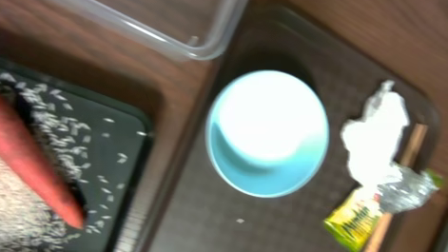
Question: Would a person facing the camera need to reach to their left to get the yellow-green snack wrapper?
A: yes
B: no
Answer: A

Question: To get the yellow-green snack wrapper out of the picture by the shortest sideways route, do I slide it left or right?
A: left
B: right
Answer: B

